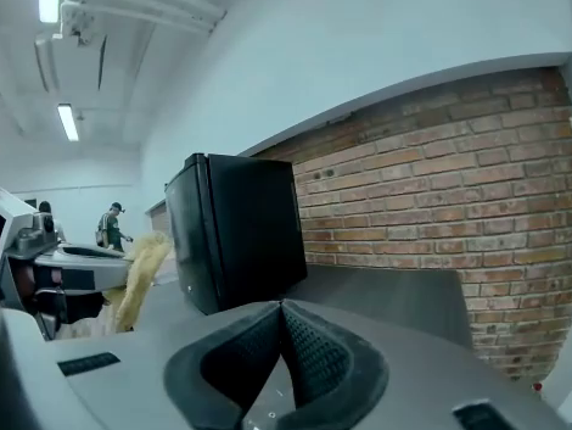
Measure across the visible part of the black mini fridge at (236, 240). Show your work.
True size ≈ 43.8 cm
Endpoints: (224, 155), (246, 304)
Size in pixels = √((246 - 224)² + (304 - 155)²) = 151 px
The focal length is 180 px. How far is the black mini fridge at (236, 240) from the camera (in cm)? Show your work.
Distance from the camera = focal length · true size / size in pixels = 180 · 43.8 / 151 = 52.2 cm
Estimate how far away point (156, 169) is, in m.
2.401
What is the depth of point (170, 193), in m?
0.606
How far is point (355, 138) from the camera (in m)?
0.741
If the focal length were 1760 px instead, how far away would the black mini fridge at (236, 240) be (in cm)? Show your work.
Distance from the camera = focal length · true size / size in pixels = 1760 · 43.8 / 151 = 510.5 cm
